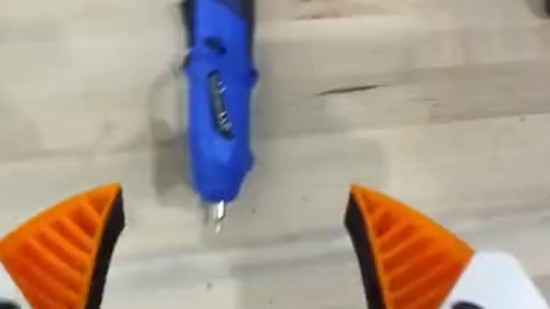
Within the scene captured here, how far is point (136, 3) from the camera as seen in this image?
41.9cm

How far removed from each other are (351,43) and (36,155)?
27.8cm

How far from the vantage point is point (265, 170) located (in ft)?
1.45

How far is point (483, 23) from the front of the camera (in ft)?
1.53

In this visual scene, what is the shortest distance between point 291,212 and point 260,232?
3.2 cm

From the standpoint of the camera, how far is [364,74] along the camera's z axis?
452mm

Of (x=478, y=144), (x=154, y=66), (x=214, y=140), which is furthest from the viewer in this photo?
(x=478, y=144)

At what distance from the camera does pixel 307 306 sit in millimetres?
455

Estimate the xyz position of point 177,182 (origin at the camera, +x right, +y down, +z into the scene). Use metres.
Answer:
(-0.082, 0.024, 0.430)

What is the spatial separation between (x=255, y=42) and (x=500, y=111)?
221 millimetres

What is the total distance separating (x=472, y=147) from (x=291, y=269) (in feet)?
0.62

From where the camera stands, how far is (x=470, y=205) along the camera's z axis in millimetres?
475

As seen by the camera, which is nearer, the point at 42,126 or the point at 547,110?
the point at 42,126

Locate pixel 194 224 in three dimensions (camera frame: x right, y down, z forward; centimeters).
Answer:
(-6.8, 5.9, 43.5)

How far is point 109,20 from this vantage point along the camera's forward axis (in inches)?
16.37

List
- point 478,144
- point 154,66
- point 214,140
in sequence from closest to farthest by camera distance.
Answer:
point 214,140
point 154,66
point 478,144

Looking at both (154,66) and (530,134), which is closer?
(154,66)

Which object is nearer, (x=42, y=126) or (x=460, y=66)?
(x=42, y=126)

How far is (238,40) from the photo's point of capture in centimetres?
38.0

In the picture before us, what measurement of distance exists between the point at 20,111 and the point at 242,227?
0.678 ft

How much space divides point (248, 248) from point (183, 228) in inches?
2.31

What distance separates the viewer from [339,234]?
45.7cm

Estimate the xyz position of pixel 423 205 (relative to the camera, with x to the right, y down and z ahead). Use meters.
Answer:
(0.128, 0.045, 0.468)
